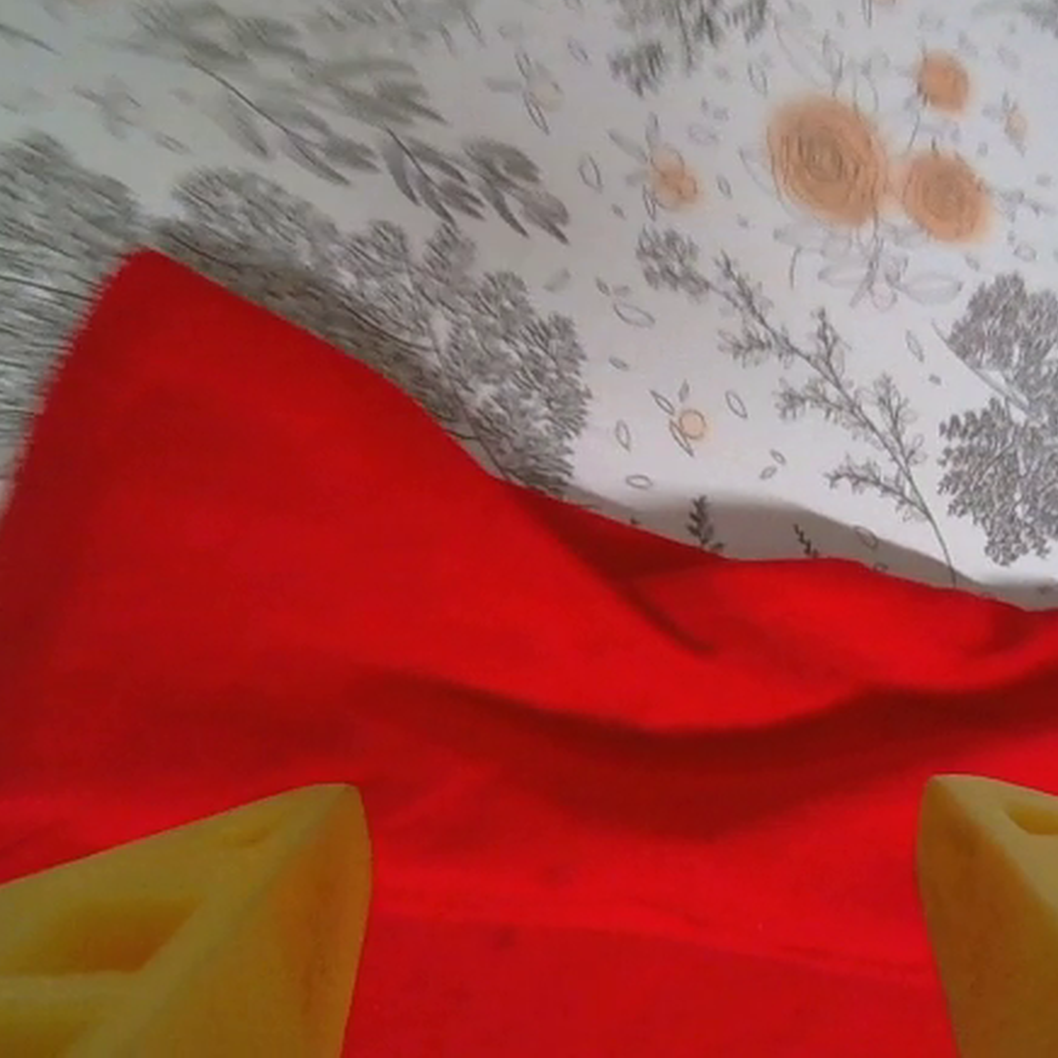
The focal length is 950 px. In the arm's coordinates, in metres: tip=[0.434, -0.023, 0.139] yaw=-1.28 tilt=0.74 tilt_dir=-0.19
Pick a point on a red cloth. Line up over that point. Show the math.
Red cloth: pixel (641, 755)
Spot straight below the gripper: (434, 739)
Error right in the image ≈ 0.045 m
Error up in the image ≈ -0.005 m
Image right, in the arm's axes = (cos(yaw), sin(yaw)) = (cos(-1.28), sin(-1.28)) = (0.287, -0.958)
Image up, in the arm's axes = (-sin(yaw), cos(yaw)) = (0.958, 0.287)
Move = error right × image right + error up × image up = 0.045 × (0.287, -0.958) + (-0.005) × (0.958, 0.287) = (0.008, -0.045) m
New position = tip + move = (0.434, -0.023) + (0.008, -0.045) = (0.442, -0.068) m
Length of the move = √(0.008² + (-0.045)²) = 0.046 m
Lined up before the move (within 0.02 m)? 0.046 ≥ 0.02, so no
